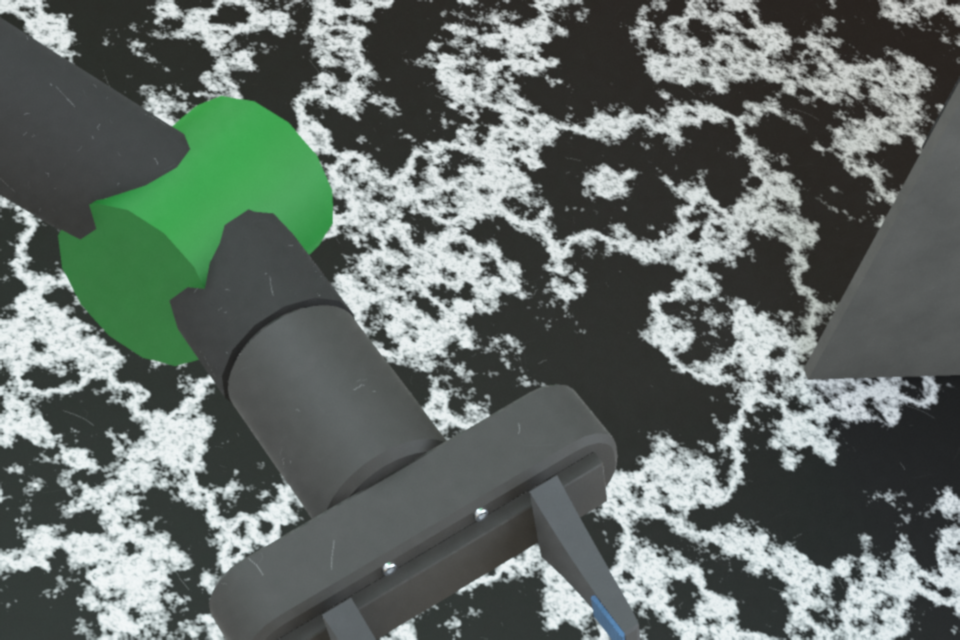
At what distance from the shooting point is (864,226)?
235.5 cm

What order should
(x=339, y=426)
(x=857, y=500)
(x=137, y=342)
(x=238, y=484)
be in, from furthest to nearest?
(x=857, y=500) → (x=238, y=484) → (x=137, y=342) → (x=339, y=426)

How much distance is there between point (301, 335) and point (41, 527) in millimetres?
1194

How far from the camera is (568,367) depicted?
83.68 inches

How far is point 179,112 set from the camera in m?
2.23

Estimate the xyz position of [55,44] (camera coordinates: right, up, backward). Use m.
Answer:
(-0.436, 0.283, -2.249)

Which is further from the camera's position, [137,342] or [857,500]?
[857,500]

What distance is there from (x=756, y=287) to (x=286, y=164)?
59.56 inches

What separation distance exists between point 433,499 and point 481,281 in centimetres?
148.2

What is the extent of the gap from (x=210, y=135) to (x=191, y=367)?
1.25 meters

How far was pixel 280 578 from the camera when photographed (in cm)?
68.2

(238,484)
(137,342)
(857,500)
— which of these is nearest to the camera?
(137,342)

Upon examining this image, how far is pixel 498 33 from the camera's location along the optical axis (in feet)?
7.94

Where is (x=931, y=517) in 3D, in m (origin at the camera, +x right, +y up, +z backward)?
(0.435, -0.190, -2.109)

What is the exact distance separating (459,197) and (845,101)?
20.20 inches

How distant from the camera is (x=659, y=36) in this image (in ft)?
8.14

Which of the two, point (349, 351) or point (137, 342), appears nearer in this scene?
point (349, 351)

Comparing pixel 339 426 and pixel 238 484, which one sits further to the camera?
pixel 238 484

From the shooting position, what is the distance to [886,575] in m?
2.05

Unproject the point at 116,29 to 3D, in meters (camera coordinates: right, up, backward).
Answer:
(-0.379, 0.303, -2.284)

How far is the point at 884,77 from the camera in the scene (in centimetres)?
252.7

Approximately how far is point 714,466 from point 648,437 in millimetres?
69

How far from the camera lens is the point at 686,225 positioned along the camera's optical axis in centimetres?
229.2
